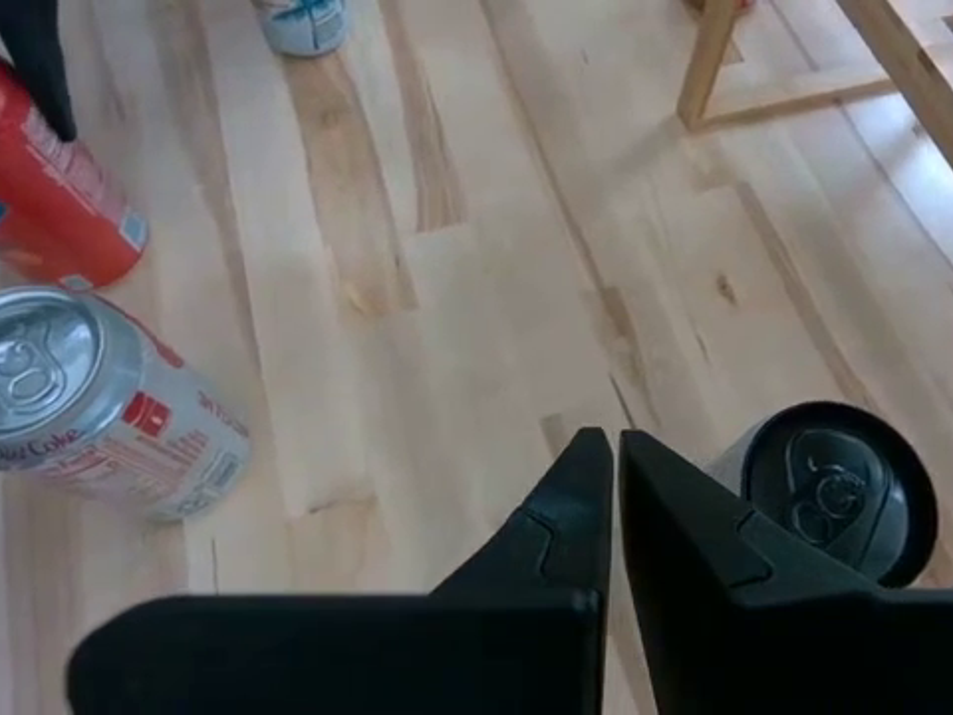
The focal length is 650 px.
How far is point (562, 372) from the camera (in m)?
0.350
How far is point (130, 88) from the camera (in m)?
0.405
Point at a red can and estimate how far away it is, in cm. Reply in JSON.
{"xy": [28, 197], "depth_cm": 28.4}
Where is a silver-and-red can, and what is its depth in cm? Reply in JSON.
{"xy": [78, 408], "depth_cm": 20.5}
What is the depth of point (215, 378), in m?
0.334
